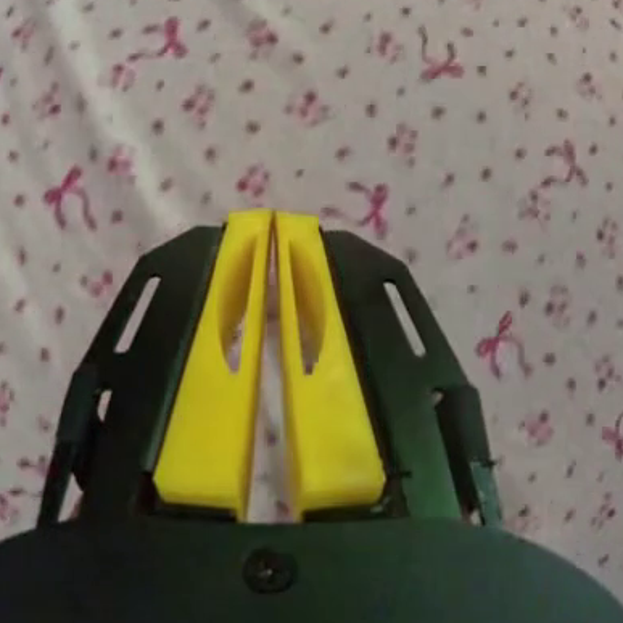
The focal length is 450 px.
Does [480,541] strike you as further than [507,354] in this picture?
No

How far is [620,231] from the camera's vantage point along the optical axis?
172 millimetres

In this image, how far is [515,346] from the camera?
16.8 centimetres

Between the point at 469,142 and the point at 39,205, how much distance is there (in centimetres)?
17.4

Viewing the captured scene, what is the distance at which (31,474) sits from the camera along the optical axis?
152 mm

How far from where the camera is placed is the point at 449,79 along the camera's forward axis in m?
0.17

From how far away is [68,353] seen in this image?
0.16m

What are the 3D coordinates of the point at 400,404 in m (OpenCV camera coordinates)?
(0.015, 0.016, 0.078)

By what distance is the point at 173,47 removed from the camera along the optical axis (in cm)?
15.7

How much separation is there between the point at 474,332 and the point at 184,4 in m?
0.18

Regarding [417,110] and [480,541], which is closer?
[480,541]

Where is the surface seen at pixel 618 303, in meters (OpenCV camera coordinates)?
(0.132, 0.002, 0.172)

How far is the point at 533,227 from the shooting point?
0.554ft

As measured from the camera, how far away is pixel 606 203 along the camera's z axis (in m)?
0.17

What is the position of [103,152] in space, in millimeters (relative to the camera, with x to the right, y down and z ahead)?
(-81, -60, 156)

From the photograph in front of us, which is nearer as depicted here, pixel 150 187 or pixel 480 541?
pixel 480 541

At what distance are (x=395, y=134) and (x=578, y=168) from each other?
84 mm

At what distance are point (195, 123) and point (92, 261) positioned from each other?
0.07m

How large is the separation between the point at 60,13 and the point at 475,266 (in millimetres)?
209

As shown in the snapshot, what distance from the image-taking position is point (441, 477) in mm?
69

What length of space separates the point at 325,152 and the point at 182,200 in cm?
5.7
